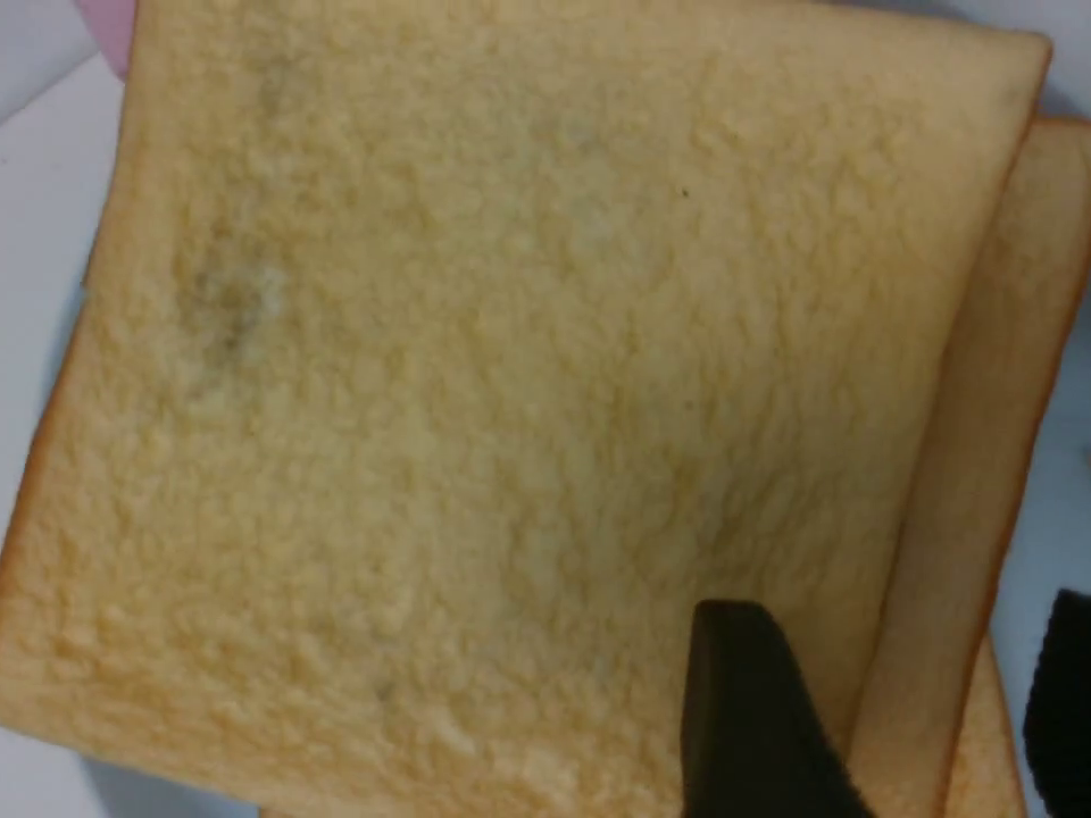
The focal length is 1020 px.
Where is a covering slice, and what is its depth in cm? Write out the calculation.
Pixel: (498, 398)
Edges: (89, 275), (907, 488)
Size in the image = √((907 - 89)² + (488 - 275)²) = 845 px
Actual size ≈ 11.1 cm
Depth = focal length × actual size / size in the image = 1020 × 11.1 / 845 = 13.4 cm
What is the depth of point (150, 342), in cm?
13.9
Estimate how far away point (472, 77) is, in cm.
13.2
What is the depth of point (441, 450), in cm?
13.1
